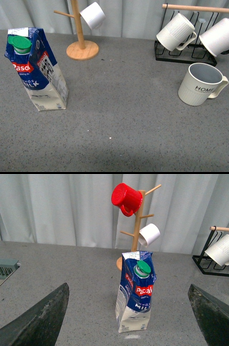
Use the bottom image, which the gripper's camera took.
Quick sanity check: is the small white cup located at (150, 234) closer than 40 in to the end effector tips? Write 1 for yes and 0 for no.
1

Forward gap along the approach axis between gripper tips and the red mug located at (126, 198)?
35.3 cm forward.

